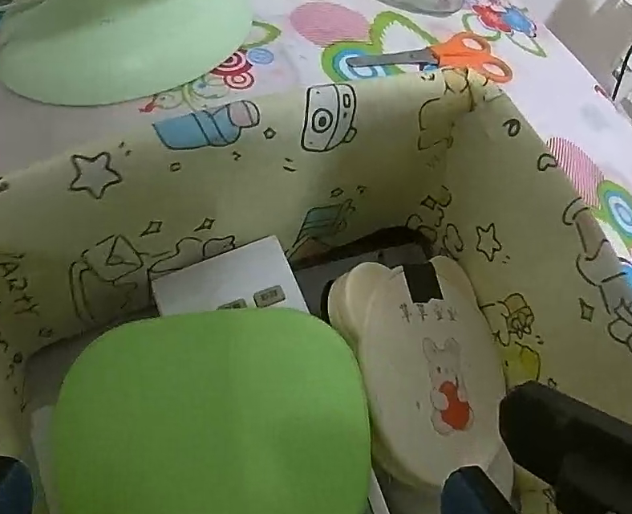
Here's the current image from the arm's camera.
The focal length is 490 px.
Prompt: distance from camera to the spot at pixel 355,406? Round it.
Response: The depth of the spot at pixel 355,406 is 0.12 meters.

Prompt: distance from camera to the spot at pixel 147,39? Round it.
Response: The depth of the spot at pixel 147,39 is 0.25 meters.

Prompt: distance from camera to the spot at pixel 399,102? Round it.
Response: The depth of the spot at pixel 399,102 is 0.14 meters.

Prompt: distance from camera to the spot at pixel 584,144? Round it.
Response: The depth of the spot at pixel 584,144 is 0.31 meters.

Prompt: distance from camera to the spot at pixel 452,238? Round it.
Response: The depth of the spot at pixel 452,238 is 0.19 meters.

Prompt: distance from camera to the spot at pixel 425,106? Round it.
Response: The depth of the spot at pixel 425,106 is 0.15 meters.

